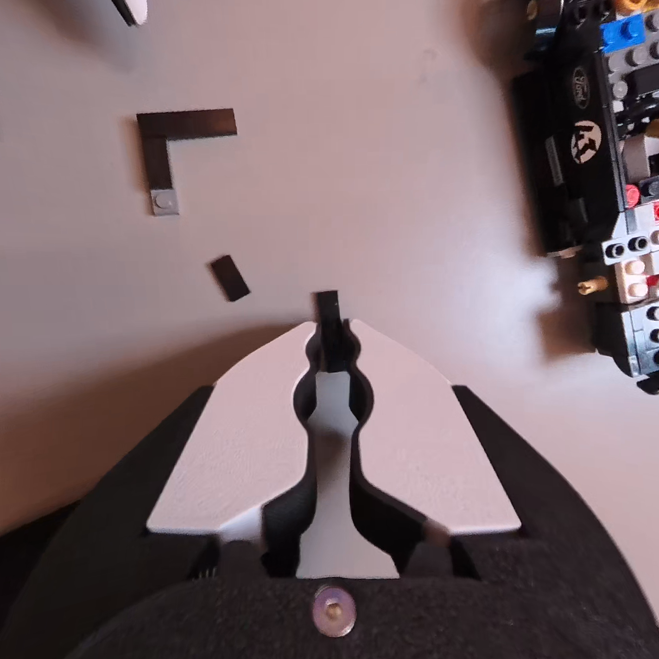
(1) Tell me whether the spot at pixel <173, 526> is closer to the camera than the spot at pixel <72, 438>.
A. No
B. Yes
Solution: B. Yes
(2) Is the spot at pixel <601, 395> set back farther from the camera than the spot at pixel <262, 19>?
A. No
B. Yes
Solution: B. Yes
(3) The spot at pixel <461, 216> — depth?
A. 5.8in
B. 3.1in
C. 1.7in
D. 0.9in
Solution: A. 5.8in
